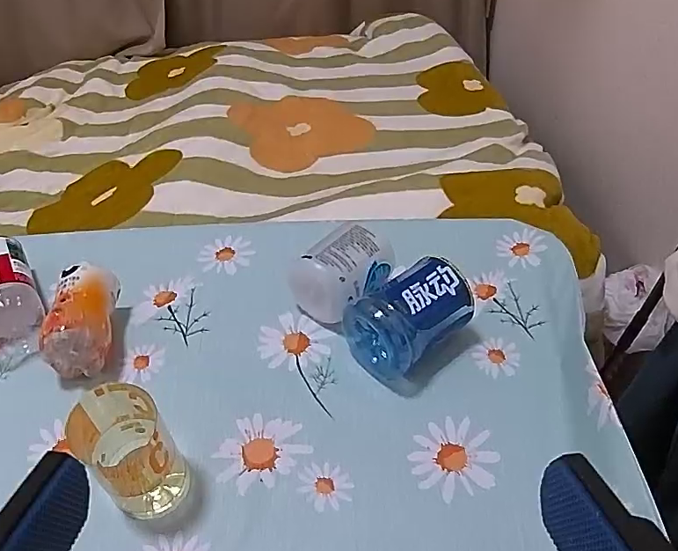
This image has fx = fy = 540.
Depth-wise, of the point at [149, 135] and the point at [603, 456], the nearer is the point at [603, 456].
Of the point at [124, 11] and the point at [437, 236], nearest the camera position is the point at [437, 236].
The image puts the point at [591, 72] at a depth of 97 centimetres.
